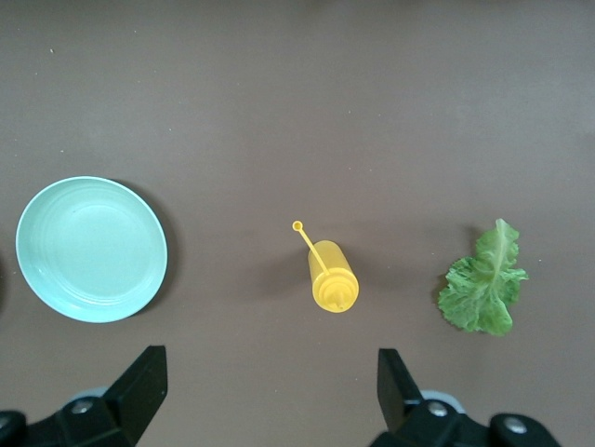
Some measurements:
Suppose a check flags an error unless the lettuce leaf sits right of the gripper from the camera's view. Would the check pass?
Yes.
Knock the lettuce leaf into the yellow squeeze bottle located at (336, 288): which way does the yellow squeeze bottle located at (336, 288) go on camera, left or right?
Left.
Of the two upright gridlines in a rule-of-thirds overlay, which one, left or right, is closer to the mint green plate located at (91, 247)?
Left.
